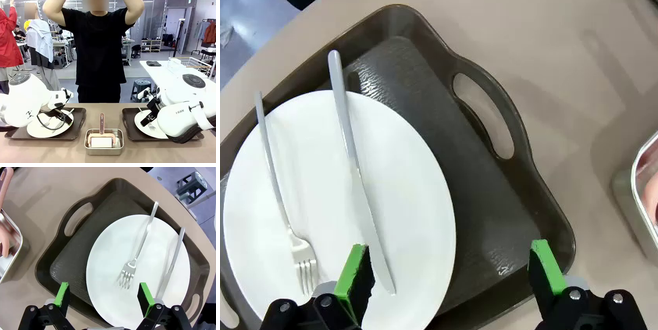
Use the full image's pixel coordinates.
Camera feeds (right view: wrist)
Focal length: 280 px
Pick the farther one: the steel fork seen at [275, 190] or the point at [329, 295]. The steel fork seen at [275, 190]
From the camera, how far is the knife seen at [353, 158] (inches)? 9.5 in
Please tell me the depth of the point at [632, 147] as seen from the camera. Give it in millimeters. 226 mm
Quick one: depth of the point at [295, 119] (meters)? 0.254 m
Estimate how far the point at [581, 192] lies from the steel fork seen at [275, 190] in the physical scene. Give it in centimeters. 29.1 cm
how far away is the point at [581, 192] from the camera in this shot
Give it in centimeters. 22.8 cm
